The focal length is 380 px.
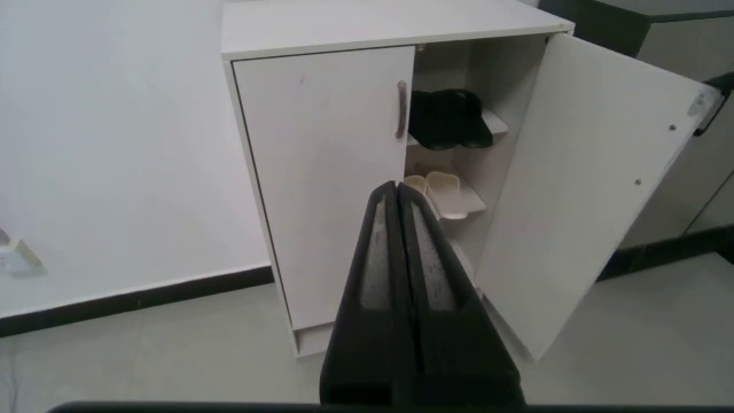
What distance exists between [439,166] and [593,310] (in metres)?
0.65

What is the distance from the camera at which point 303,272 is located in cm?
75.0

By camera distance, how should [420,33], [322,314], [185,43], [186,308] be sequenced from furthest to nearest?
1. [186,308]
2. [322,314]
3. [185,43]
4. [420,33]

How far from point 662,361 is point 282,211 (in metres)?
1.12

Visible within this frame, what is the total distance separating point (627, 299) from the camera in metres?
1.16

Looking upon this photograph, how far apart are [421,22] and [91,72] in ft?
1.97

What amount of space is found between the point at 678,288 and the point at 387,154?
1.19 meters

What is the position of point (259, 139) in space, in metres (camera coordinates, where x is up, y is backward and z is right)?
(0.104, -0.537, -0.152)

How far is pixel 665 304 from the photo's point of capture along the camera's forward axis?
3.794 feet

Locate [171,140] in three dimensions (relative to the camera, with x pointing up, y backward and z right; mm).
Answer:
(154, -801, -416)

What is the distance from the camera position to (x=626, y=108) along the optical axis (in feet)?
1.77

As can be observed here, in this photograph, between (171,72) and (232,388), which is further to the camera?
(232,388)

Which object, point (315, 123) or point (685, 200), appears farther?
point (685, 200)

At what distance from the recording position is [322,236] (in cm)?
70.2

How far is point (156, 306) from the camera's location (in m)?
1.09

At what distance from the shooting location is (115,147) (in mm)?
779

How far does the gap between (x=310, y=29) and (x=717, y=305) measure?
1.45 meters

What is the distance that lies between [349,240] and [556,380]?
0.70 meters

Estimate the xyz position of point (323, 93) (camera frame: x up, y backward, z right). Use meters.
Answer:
(0.165, -0.522, -0.058)

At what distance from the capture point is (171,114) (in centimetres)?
76.6

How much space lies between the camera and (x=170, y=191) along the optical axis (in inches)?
34.54

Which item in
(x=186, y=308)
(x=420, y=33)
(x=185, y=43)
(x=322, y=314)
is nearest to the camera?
(x=420, y=33)

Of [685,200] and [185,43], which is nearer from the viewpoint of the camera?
[185,43]
